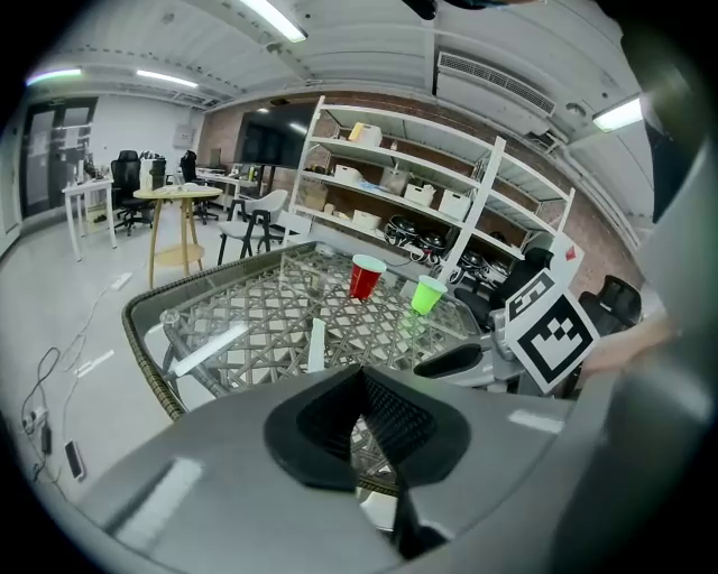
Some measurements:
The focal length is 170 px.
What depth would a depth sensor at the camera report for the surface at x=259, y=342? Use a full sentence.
The distance from the camera to the surface at x=259, y=342 comes out to 8.5 inches.
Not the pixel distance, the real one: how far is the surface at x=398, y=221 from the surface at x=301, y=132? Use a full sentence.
The direct distance between the surface at x=398, y=221 and the surface at x=301, y=132 works out to 53.6 inches.
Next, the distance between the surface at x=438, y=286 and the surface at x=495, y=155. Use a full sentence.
From the surface at x=438, y=286 to the surface at x=495, y=155 it is 70.0 inches.
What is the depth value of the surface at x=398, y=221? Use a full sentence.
The range from the camera to the surface at x=398, y=221 is 68.5 inches.
